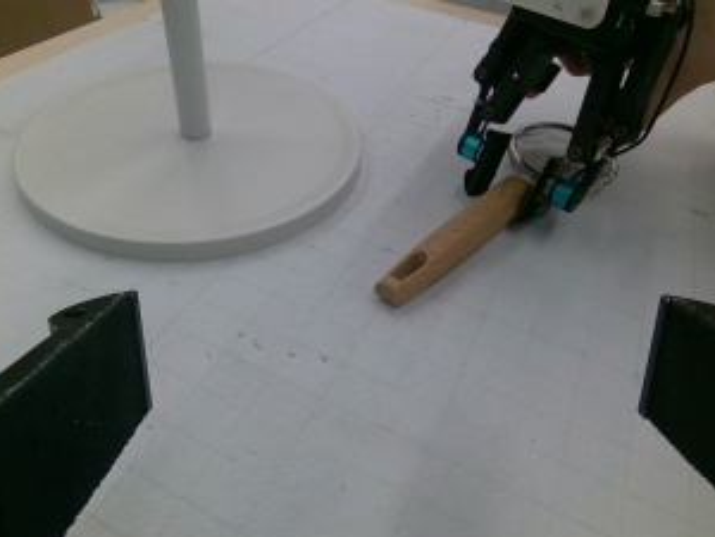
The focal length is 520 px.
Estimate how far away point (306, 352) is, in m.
0.232
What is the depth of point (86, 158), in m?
0.303
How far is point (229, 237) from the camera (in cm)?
26.5
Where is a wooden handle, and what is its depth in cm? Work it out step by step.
Pixel: (463, 232)
Edge pixels: (442, 224), (467, 256)
Size in pixels = sqrt((467 - 442)^2 + (256 - 224)^2) = 41 px
Real size: about 2.1 cm
Distance from the camera = focal length * real size / size in pixels = 520 * 2.1 / 41 = 26.6 cm
